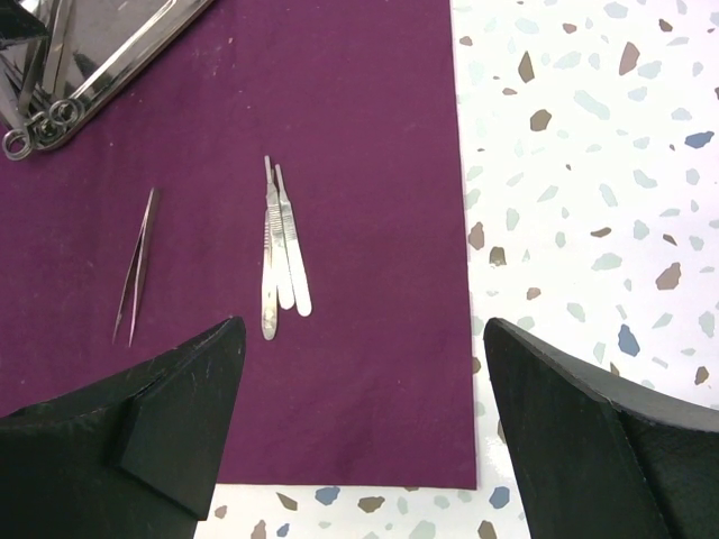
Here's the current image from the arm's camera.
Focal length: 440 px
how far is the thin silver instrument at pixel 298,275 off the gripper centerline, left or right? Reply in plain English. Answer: Taken left-right from the claw, the thin silver instrument at pixel 298,275 is located 5.3 cm left.
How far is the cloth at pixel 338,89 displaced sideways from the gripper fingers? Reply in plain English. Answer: The lateral shift required before the jaws line up with the cloth is 2.3 cm left.
